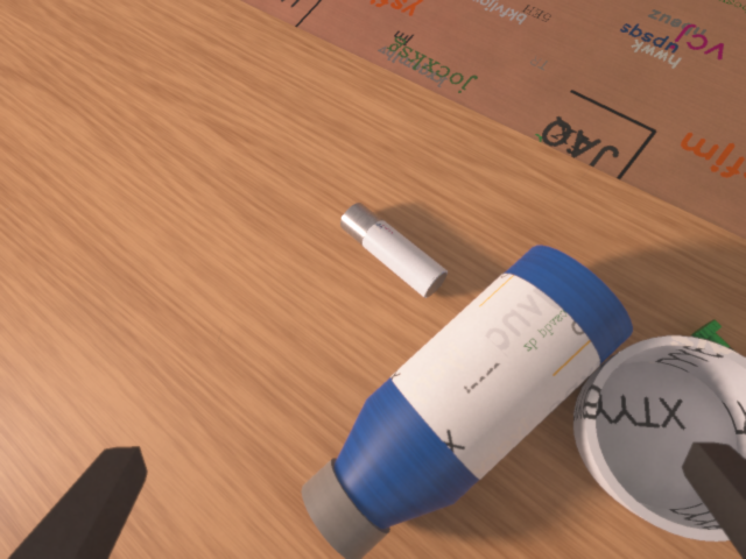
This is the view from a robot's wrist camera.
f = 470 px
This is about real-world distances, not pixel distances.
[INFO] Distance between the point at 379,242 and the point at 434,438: 8.5 centimeters
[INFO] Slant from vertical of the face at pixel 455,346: 56 deg
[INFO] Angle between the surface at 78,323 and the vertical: 90 deg
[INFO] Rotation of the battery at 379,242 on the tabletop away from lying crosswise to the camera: 44 deg
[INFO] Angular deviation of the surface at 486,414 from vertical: 66 deg
